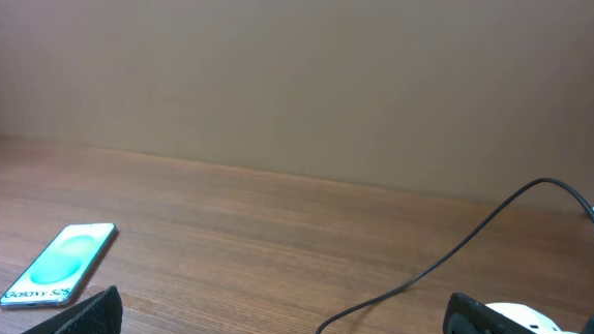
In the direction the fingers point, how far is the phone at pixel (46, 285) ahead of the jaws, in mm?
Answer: 201 mm
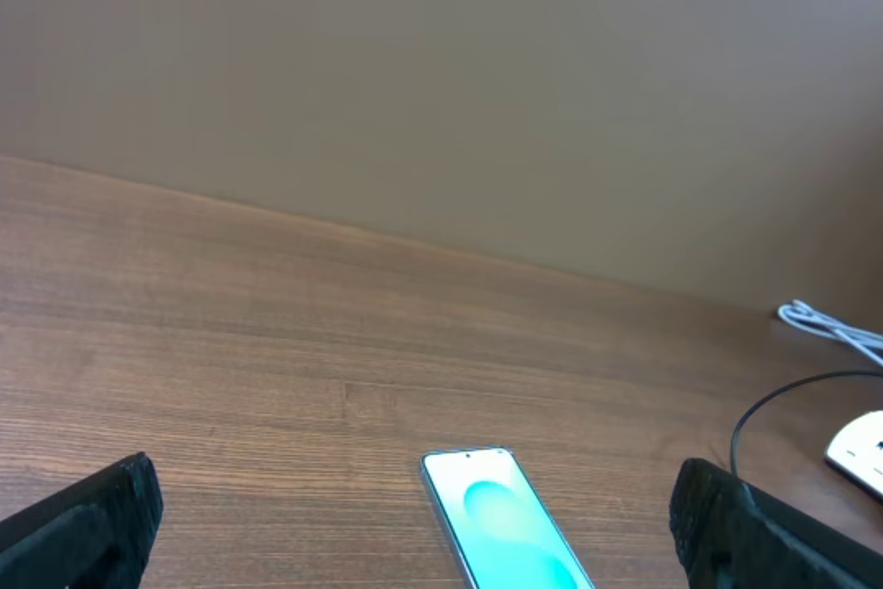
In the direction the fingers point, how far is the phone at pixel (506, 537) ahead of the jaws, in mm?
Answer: 142 mm
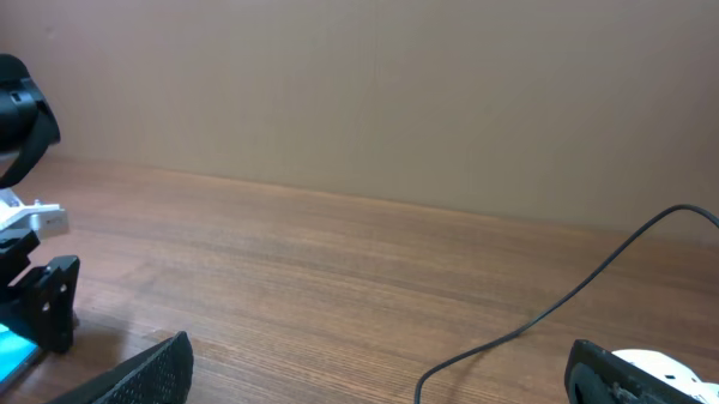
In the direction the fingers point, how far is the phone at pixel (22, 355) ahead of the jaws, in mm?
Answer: 170 mm
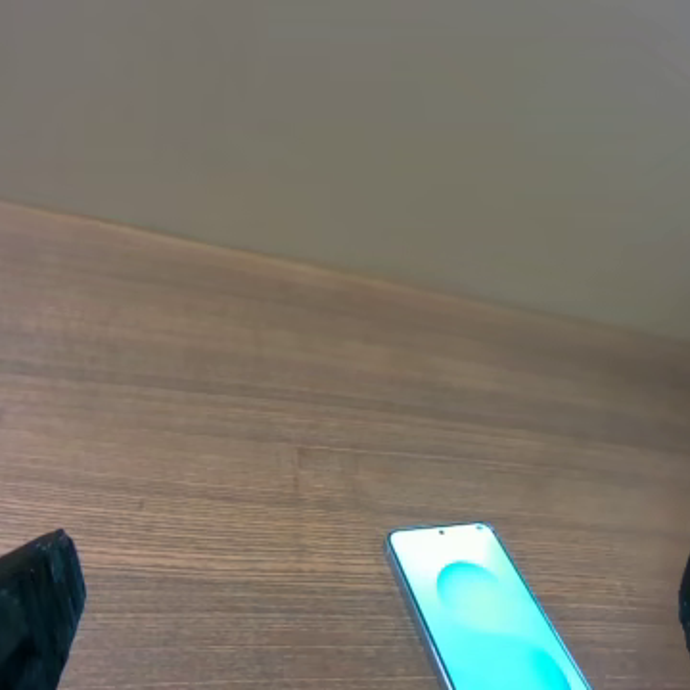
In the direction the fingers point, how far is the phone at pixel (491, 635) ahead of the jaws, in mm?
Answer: 138 mm
